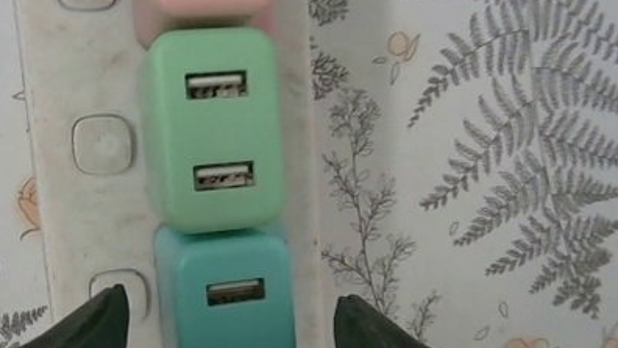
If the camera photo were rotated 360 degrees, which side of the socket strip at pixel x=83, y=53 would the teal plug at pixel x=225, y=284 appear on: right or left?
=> Right.
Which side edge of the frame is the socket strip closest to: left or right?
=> Left.
